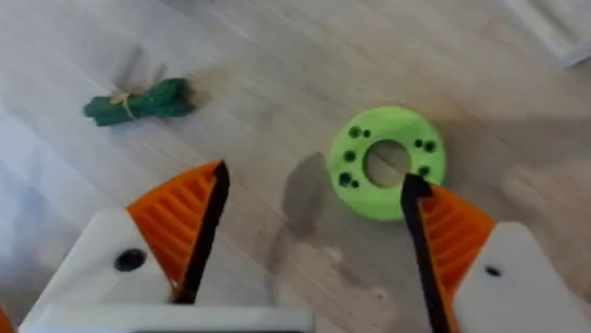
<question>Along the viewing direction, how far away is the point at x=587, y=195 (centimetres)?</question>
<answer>28.3</answer>
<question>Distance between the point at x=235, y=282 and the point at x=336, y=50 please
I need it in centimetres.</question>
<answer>22.1</answer>
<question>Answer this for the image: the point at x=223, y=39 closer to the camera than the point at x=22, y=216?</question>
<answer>Yep</answer>
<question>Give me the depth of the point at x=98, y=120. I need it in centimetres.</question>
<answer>36.6</answer>
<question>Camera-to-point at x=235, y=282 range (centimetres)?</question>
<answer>35.5</answer>
